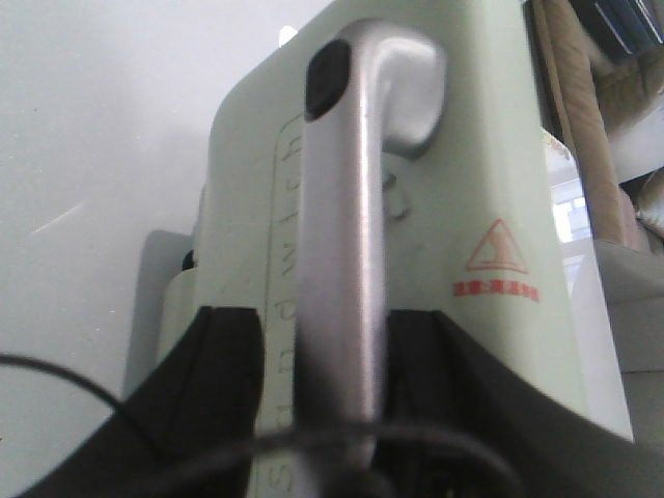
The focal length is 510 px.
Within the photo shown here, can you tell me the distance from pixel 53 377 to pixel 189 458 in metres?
0.232

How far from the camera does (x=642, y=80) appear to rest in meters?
1.618

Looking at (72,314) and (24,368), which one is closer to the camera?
(24,368)

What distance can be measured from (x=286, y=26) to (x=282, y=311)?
0.369 meters

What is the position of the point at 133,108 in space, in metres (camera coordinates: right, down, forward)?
(-0.130, -0.077, 0.334)

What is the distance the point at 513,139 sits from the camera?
0.130m

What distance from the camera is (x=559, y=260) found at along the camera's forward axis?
133mm

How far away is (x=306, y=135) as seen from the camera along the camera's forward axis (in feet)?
0.361

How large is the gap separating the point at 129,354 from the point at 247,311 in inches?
8.50

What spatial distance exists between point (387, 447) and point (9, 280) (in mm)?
247

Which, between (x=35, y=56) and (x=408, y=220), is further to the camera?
(x=35, y=56)

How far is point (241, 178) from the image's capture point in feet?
0.665

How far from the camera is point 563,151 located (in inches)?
38.14

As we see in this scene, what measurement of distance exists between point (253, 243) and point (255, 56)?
285mm

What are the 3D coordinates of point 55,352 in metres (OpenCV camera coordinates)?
(-0.144, 0.065, 0.266)

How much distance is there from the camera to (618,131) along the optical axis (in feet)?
5.693

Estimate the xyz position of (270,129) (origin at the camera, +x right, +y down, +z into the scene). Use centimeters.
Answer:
(-2.4, -3.7, 19.6)

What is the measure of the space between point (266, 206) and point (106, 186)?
6.57 inches

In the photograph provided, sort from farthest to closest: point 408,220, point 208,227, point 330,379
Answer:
point 208,227 > point 408,220 > point 330,379

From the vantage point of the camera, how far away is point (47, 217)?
279 mm

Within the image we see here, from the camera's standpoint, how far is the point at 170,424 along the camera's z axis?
0.076 m

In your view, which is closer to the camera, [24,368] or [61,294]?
[24,368]

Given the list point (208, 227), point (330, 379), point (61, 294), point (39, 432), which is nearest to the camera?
point (330, 379)
